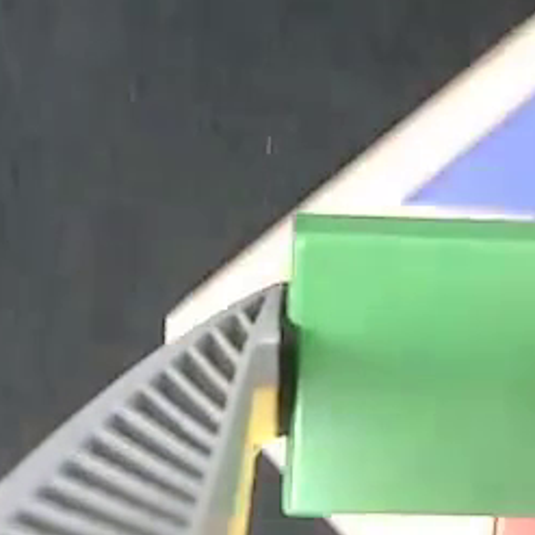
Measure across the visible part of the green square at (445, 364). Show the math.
Real size ≈ 3.8 cm
Edge pixels: (442, 513), (449, 219)
Apparent size = √((449 − 442)² + (513 − 219)²) = 294 px
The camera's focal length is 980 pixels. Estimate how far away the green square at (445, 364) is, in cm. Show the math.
Distance = focal length × real size / apparent size = 980 × 3.8 / 294 = 12.7 cm
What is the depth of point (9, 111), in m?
0.230
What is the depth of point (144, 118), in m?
0.228
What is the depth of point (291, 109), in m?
0.226
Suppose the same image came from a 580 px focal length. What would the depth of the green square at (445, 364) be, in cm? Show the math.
Distance = focal length × real size / apparent size = 580 × 3.8 / 294 = 7.5 cm
